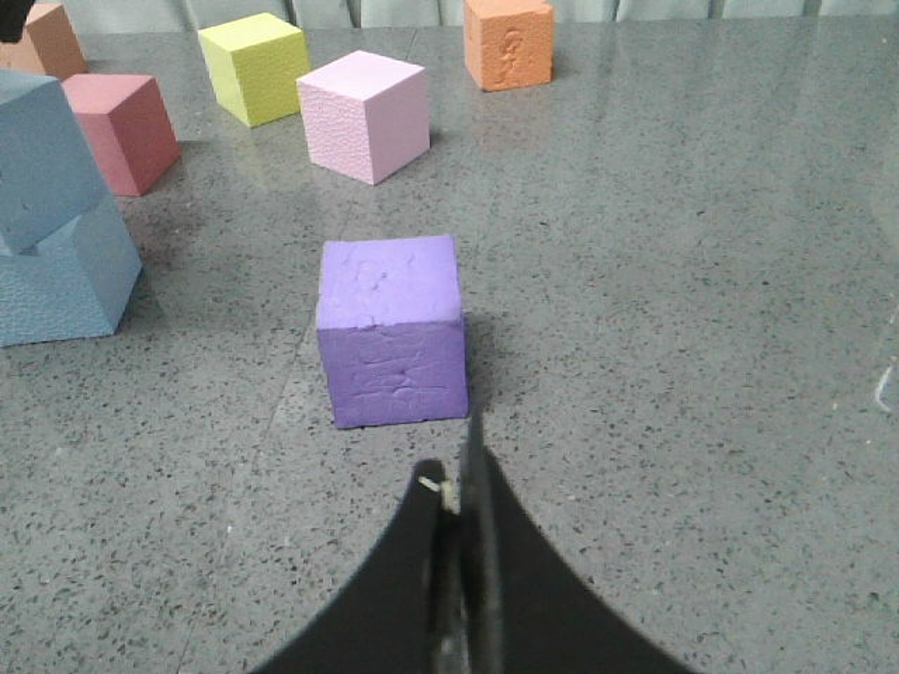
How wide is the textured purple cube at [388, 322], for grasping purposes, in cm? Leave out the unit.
5.7
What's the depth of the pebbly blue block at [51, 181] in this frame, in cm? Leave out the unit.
32.4
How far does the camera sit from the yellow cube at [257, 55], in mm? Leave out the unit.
515
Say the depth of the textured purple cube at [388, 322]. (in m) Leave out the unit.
0.269
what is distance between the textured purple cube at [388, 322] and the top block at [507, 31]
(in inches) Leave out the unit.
14.1
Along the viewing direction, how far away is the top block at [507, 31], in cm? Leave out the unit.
54.0
